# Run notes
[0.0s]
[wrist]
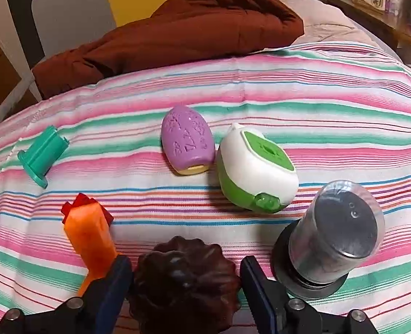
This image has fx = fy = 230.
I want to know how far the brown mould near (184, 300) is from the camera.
3.2 inches
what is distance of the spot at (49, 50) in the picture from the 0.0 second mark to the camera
27.9 inches
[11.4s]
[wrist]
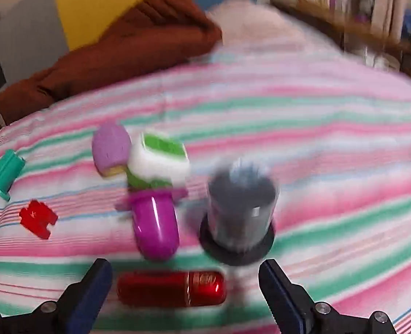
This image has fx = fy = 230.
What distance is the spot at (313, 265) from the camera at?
5.6 inches
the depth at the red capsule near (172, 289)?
4.8 inches
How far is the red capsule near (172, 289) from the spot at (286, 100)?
10.1 inches
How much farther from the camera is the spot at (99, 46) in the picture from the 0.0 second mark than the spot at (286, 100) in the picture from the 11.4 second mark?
2.5 inches
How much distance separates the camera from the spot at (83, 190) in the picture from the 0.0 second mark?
7.4 inches
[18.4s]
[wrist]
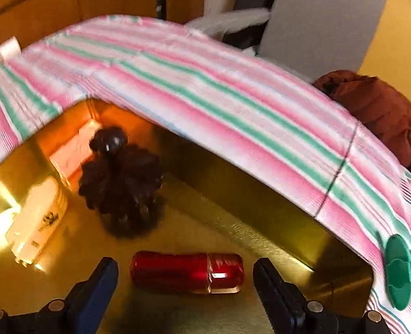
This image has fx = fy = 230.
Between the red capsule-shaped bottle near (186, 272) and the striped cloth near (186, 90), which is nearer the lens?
the red capsule-shaped bottle
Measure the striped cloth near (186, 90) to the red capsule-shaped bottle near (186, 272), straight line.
8.4 inches
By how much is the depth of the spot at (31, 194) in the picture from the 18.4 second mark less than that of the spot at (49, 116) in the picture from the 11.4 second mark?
7.0 inches
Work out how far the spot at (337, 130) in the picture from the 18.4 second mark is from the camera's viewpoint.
9.8 inches
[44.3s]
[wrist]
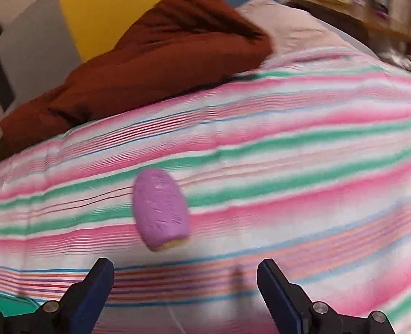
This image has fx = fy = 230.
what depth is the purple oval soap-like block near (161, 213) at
6.2 inches
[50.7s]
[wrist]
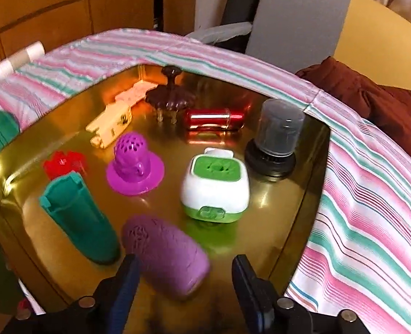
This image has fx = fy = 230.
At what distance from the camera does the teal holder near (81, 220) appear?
5.1 inches
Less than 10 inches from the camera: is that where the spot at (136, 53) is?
no
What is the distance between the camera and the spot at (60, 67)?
16.7 inches
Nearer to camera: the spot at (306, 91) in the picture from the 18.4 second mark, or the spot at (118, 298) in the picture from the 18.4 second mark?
the spot at (118, 298) in the picture from the 18.4 second mark
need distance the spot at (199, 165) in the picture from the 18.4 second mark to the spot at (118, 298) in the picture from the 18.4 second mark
4.2 inches
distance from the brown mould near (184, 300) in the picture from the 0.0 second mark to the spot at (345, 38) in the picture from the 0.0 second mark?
19.9 inches
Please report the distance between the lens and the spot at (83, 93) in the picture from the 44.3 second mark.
11.0 inches
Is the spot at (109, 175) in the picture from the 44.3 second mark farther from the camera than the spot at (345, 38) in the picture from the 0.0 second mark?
no
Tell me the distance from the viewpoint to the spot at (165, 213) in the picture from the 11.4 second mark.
6.0 inches
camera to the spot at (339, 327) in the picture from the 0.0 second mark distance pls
2.3 inches
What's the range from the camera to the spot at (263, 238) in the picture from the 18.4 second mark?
6.2 inches
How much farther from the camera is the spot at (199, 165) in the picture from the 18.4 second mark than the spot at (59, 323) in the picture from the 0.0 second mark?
4.2 inches
